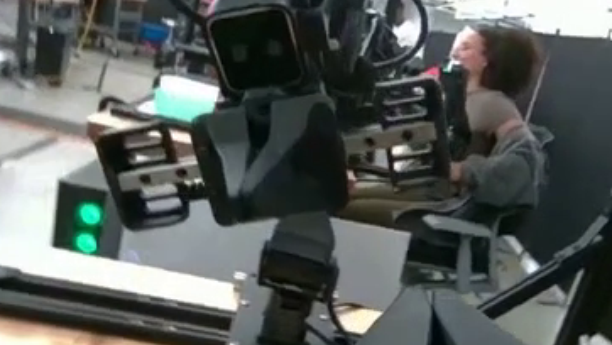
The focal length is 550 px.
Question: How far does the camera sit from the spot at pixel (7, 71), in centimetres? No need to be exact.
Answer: 557 centimetres

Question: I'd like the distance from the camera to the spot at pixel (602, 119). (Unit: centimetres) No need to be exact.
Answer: 312 centimetres

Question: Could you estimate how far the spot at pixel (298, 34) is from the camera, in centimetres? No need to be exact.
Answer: 30 centimetres

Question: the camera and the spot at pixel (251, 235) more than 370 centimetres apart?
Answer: No

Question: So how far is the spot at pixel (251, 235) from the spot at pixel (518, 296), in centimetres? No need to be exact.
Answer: 101 centimetres

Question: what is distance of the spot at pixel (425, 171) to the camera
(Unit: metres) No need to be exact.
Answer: 0.30 metres

